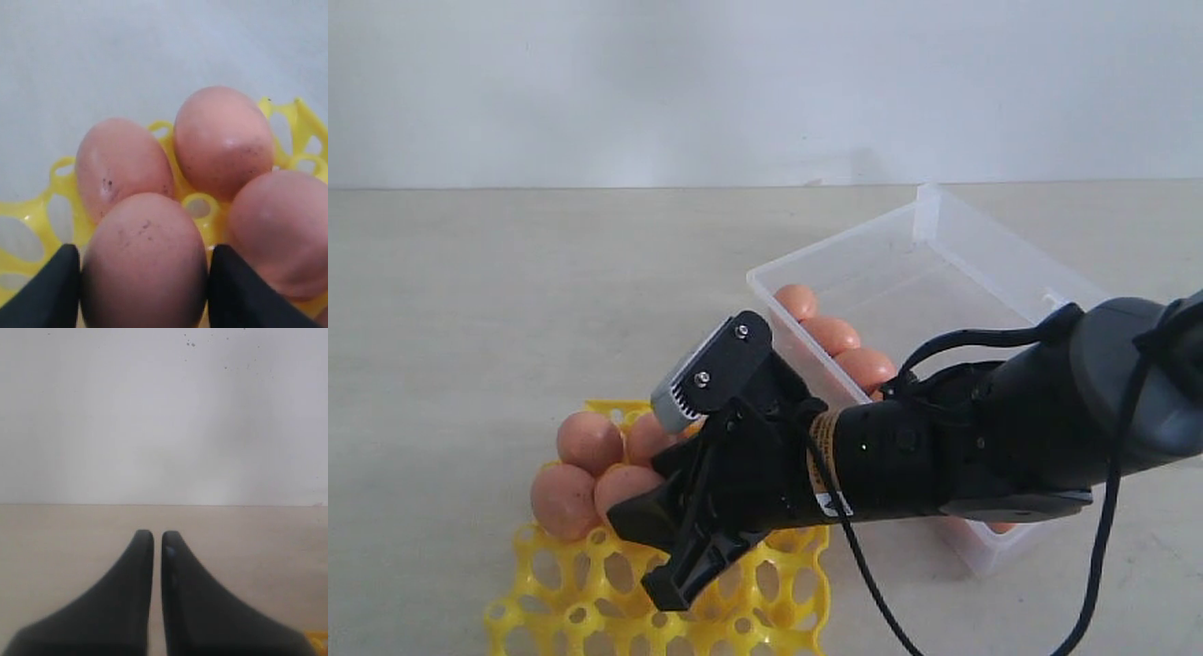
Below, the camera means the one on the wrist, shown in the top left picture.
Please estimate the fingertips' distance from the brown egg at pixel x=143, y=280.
Around 2.5 cm.

